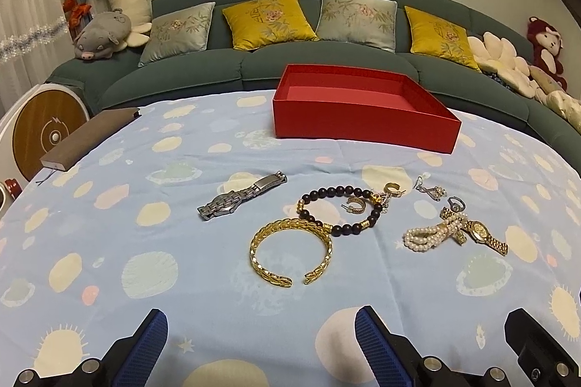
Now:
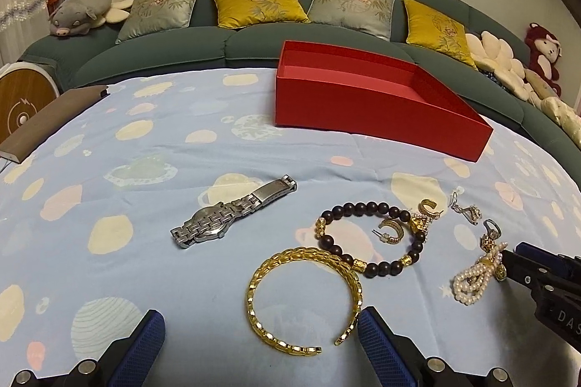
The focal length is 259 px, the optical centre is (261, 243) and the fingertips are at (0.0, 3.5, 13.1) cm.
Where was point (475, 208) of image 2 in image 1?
[439, 188]
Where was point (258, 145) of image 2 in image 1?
[261, 152]
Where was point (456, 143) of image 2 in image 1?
[430, 139]
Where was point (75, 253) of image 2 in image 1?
[124, 227]
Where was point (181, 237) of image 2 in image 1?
[204, 212]
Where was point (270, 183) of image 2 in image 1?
[267, 177]
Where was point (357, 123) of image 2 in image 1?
[342, 131]
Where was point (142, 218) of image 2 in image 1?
[176, 203]
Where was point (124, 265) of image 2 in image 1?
[163, 233]
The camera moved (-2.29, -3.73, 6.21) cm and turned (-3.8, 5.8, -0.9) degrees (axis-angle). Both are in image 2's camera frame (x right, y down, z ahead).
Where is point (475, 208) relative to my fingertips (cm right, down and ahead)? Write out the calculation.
Same point in image 1: (439, 188)
Lens distortion: too large to triangulate
Depth ≈ 16.5 cm
Right of the camera ≈ 18.4 cm
Down from the camera ≈ -3.0 cm
From the fingertips = (right, down, depth) - fingertips = (18.4, -3.0, 16.5) - (0.0, 3.5, 13.1) = (18.4, -6.5, 3.4) cm
Between the fingers? no
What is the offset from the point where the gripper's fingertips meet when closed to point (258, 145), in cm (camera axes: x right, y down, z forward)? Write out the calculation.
Same point in image 1: (261, 152)
Lens distortion: small
Corrected for the turn = (261, 152) rotated by (3.8, -5.8, 0.9) degrees = (236, 131)
Disparity in x = 236 - 258 = -22 px
Pixels from centre = 236 - 261 = -25 px
Depth = (focal length * move right - pixels from centre * move ahead) / disparity = (259 * (-2.29) - (-25) * 6.21) / (-22) = (-593.11 - (-155.25)) / (-22) = -437.86 / (-22) = 19.9 cm
Right of the camera ≈ -0.3 cm
Down from the camera ≈ -7.9 cm
From the fingertips = (right, down, depth) - fingertips = (-0.3, -7.9, 19.9) - (0.0, 3.5, 13.1) = (-0.3, -11.4, 6.8) cm
Between the fingers? no
